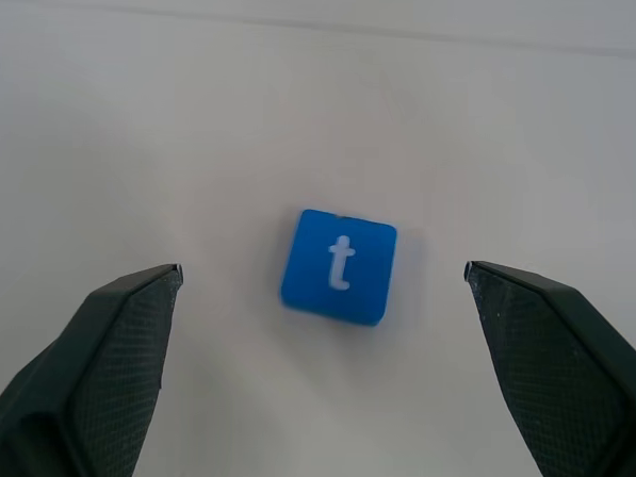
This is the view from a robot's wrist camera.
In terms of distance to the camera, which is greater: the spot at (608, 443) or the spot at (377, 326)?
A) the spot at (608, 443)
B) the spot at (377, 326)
B)
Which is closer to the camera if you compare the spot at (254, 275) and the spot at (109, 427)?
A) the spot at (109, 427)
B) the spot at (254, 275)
A)
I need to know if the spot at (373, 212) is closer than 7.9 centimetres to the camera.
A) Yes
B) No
B)
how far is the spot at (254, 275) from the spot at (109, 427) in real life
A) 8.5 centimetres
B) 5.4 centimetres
A)
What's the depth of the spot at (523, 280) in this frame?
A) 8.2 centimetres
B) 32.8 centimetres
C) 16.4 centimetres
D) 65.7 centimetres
A)
